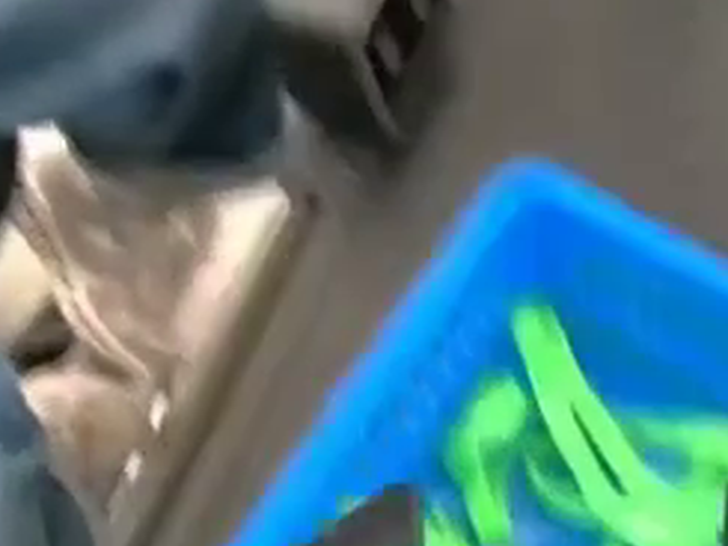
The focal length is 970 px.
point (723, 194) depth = 9.9 inches
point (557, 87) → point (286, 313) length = 3.9 inches
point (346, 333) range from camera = 10.0 inches
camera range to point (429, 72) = 11.1 inches
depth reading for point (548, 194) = 7.8 inches
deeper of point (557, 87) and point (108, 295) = Point (108, 295)
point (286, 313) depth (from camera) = 10.2 inches
